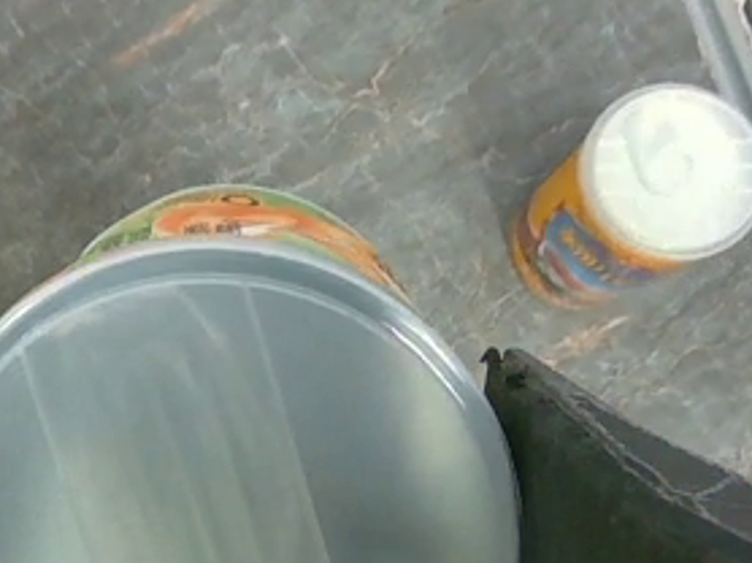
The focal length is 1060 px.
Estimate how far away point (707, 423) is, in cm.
50.3
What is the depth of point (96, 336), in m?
0.124
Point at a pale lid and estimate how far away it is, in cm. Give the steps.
Pixel: (674, 166)
Edges: (611, 108), (739, 236)
Size in pixels = √((739 − 611)² + (236 − 108)²) = 181 px
Physical size ≈ 6.4 cm
Depth = focal length × physical size / size in pixels = 1060 × 6.4 / 181 = 37.5 cm
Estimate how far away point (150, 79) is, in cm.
55.1
